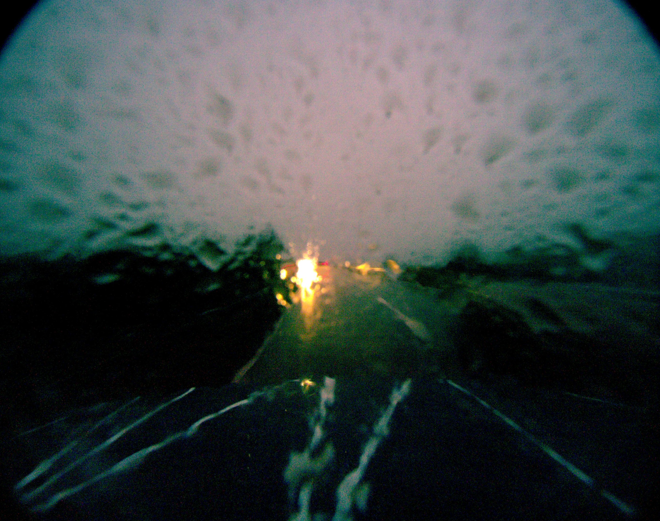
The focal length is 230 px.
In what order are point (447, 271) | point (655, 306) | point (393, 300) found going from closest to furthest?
point (655, 306)
point (393, 300)
point (447, 271)

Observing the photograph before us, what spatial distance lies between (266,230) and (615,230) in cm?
3325

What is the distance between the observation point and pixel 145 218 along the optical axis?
12.8m

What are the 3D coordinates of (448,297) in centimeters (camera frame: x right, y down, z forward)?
(498, 147, 989)

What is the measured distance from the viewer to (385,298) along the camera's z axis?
10.0 meters

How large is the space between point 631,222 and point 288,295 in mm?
11455

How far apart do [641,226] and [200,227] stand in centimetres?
1942

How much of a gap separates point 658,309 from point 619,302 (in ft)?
0.79

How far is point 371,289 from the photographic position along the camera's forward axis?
507 inches

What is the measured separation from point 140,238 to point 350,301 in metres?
11.9

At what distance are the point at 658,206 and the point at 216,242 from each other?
1994 centimetres

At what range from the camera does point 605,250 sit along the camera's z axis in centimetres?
245

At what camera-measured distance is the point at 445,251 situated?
79.1ft

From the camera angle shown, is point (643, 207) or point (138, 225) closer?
point (643, 207)

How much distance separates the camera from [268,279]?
933 inches

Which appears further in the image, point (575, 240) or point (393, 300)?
point (393, 300)

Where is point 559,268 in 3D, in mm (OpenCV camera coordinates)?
(2836, 62, 2887)

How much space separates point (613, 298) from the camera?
90.5 inches

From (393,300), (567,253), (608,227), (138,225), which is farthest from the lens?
(138,225)

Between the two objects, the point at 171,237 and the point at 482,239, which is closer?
the point at 482,239

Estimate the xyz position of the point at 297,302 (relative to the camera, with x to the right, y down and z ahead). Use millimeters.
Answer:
(-1443, 1666, 9860)

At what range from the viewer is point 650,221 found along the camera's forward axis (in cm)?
202

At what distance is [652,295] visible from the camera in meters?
2.08
